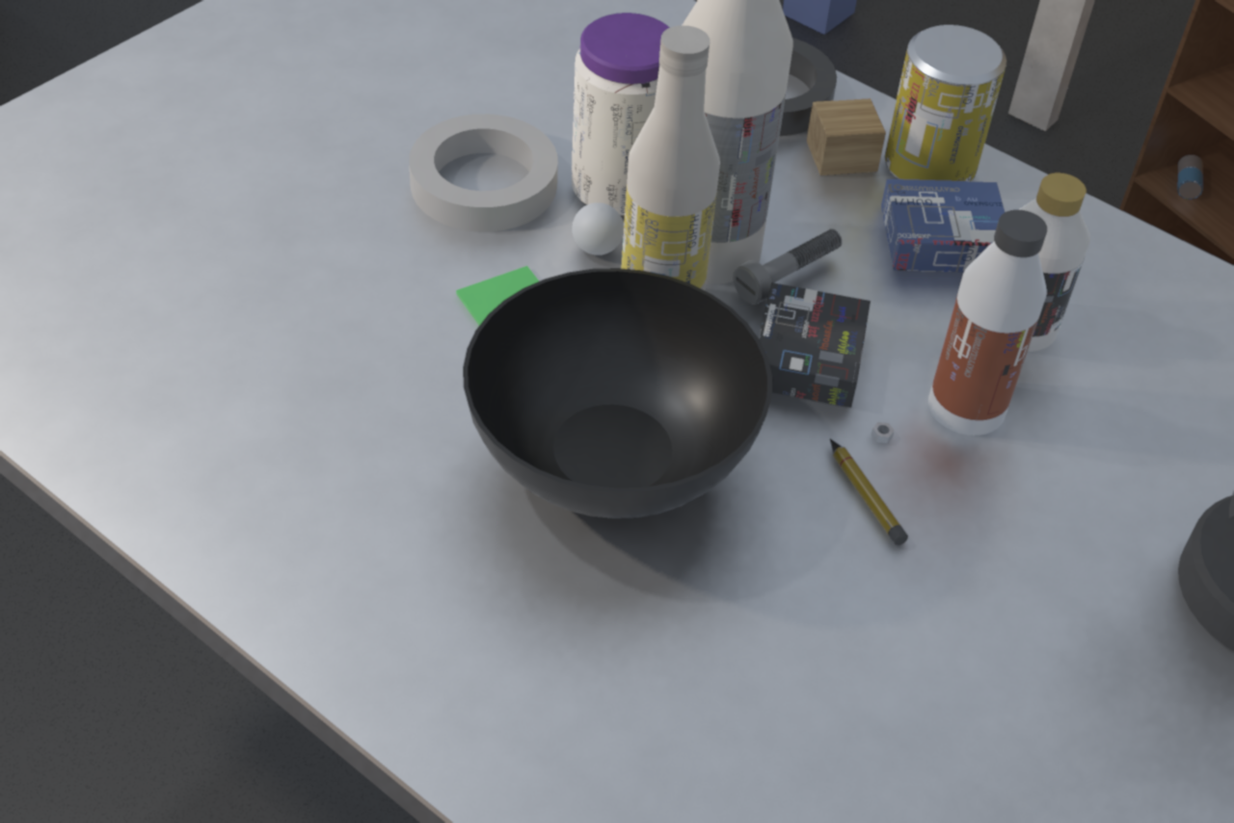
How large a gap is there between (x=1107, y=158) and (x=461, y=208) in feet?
5.50

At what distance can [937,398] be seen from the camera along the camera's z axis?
1066 mm

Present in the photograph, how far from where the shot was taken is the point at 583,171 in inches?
46.55

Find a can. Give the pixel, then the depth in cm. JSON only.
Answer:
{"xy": [944, 104], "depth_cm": 117.5}

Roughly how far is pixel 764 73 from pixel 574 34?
0.38 meters

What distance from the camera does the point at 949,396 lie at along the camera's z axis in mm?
1053

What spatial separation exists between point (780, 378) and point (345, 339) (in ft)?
0.99

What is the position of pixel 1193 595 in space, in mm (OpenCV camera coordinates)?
(353, 112, 965)

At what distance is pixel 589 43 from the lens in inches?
44.06

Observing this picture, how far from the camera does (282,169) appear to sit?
122.3 cm

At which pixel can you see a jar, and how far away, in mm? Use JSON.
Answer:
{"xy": [612, 102], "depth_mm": 1122}

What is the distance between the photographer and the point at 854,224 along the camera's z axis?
121.1 cm

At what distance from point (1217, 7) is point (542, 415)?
1.43 meters

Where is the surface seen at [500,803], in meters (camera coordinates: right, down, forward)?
(-0.064, 0.215, 0.866)

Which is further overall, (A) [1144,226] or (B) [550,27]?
(B) [550,27]

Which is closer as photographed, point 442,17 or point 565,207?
point 565,207

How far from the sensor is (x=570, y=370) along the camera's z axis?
1.07 meters

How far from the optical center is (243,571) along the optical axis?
3.159 ft

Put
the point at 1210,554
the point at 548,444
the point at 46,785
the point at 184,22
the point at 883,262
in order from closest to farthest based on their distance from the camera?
the point at 1210,554 < the point at 548,444 < the point at 883,262 < the point at 184,22 < the point at 46,785
